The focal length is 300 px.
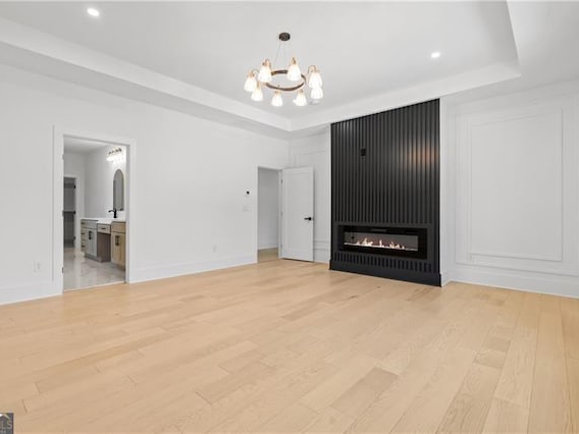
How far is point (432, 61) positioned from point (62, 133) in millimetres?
5077

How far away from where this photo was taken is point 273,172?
9.32 metres

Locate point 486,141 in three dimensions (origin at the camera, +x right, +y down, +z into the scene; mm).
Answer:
(3047, -1178, 4856)

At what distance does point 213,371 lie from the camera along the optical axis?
6.90 ft

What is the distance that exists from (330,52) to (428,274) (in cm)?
354

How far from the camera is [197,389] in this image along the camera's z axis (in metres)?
1.88

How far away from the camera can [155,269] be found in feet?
16.3

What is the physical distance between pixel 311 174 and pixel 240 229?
6.75 feet

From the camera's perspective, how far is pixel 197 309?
11.3 feet

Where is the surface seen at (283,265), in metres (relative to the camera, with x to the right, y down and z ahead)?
(-0.13, 1.03, 6.47)

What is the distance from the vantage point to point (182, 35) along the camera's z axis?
3418 mm

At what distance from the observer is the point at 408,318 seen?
328cm

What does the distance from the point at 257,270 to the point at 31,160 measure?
384cm

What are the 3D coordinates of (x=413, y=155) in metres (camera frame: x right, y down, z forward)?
(2.02, -1.01, 5.08)

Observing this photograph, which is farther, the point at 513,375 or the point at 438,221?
the point at 438,221

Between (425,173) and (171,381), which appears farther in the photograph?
(425,173)

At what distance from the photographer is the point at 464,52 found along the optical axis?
3.91 m

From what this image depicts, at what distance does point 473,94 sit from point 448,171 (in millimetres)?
1181

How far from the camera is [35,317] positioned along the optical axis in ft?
10.1

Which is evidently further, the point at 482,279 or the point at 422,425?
the point at 482,279

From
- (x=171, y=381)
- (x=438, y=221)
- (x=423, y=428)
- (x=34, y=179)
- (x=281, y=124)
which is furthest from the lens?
(x=281, y=124)

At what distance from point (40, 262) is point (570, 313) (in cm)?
643

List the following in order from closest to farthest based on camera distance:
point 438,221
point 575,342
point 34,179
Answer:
point 575,342, point 34,179, point 438,221
